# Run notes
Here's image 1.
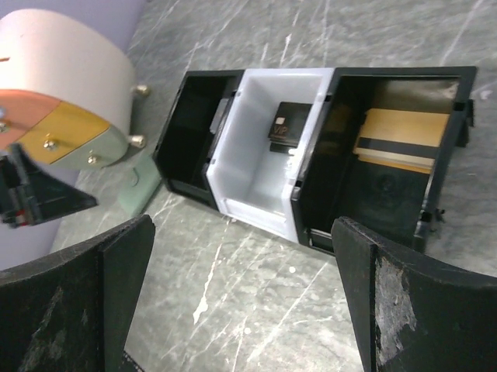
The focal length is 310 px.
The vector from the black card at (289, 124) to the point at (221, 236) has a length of 180 mm.
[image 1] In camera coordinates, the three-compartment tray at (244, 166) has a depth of 402 mm.
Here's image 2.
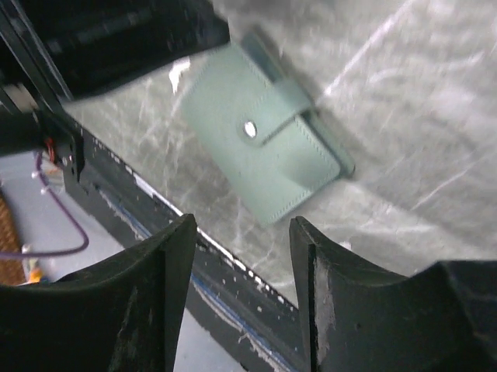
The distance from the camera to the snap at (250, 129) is 183 mm.
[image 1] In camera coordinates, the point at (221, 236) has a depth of 432 mm.
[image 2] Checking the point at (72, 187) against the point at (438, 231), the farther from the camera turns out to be the point at (72, 187).
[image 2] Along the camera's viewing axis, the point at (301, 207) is 202 mm out.
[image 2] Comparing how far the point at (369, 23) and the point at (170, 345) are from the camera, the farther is the point at (369, 23).
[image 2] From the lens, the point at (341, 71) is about 160 mm away.
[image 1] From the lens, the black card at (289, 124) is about 398 mm away.
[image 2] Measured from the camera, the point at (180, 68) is 231 mm away.
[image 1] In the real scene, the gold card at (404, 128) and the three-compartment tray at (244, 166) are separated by 192 mm, point to point.
